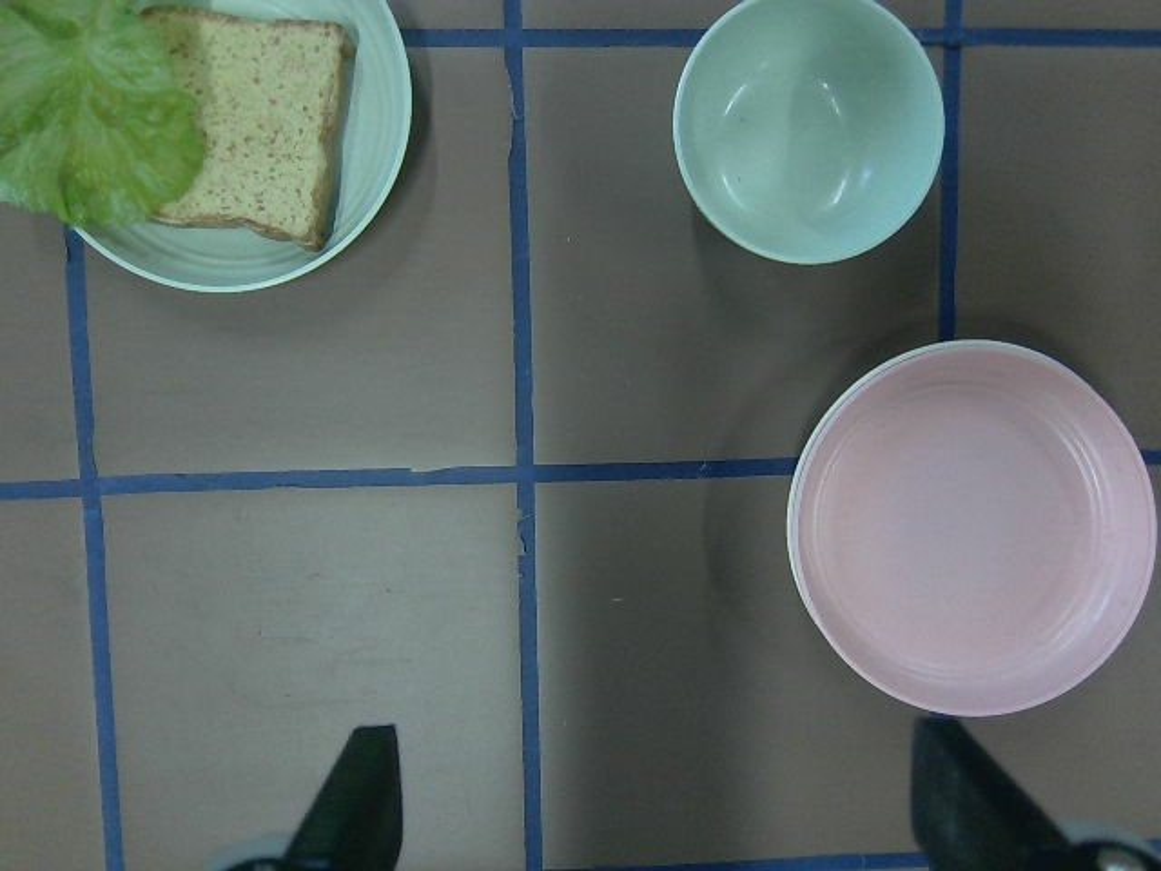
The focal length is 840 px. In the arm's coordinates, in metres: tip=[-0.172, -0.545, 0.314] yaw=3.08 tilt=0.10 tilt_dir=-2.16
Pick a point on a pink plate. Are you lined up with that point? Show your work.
Pink plate: pixel (973, 518)
Spot straight below the gripper: (585, 523)
Gap right in the image ≈ 0.225 m
Gap up in the image ≈ -0.003 m
Image right, in the arm's axes = (cos(yaw), sin(yaw)) = (cos(3.08), sin(3.08)) = (-0.998, 0.062)
Image up, in the arm's axes = (-sin(yaw), cos(yaw)) = (-0.062, -0.998)
Move = gap right × image right + gap up × image up = 0.225 × (-0.998, 0.062) + (-0.003) × (-0.062, -0.998) = (-0.224, 0.017) m
Goal = tip + move = (-0.172, -0.545) + (-0.224, 0.017) = (-0.396, -0.528) m
Length of the move = √((-0.224)² + 0.017²) = 0.225 m
Lined up (within 0.02 m)? 0.225 ≥ 0.02, so no
